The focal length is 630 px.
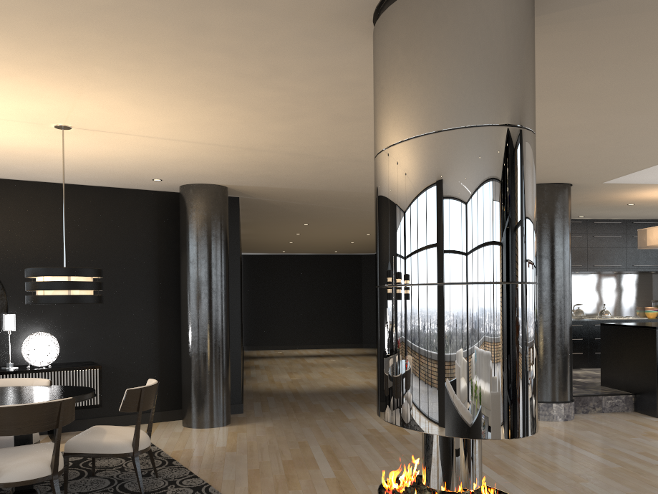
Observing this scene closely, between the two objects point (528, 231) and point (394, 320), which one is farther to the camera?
point (394, 320)

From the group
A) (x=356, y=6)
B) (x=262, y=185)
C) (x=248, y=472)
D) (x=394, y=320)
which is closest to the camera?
(x=394, y=320)

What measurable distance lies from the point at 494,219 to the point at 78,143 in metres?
4.06

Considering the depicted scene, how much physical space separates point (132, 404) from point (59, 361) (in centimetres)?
281

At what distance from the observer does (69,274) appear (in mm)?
4508

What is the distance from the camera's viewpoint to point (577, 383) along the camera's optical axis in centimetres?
859

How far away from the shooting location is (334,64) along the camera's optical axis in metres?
3.63

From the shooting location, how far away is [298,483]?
4780 millimetres

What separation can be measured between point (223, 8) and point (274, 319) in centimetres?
1536

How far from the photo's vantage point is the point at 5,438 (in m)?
4.62

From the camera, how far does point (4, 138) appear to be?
5145 millimetres

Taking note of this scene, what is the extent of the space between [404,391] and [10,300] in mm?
5536

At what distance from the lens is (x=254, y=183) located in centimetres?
721

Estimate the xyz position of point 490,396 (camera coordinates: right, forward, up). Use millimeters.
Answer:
(611, 2337, -561)

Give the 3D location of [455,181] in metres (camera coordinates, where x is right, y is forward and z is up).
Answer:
(0.49, 2.45, 0.25)

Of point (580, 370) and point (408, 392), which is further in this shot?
point (580, 370)

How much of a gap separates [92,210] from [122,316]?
1239 millimetres

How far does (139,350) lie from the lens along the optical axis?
7.32m

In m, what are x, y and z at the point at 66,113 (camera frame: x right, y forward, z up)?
(-1.82, 4.51, 0.92)

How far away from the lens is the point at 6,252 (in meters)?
6.72

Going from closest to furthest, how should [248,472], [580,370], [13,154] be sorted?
[248,472] < [13,154] < [580,370]

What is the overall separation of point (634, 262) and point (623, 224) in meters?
0.66

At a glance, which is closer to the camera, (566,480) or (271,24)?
(271,24)
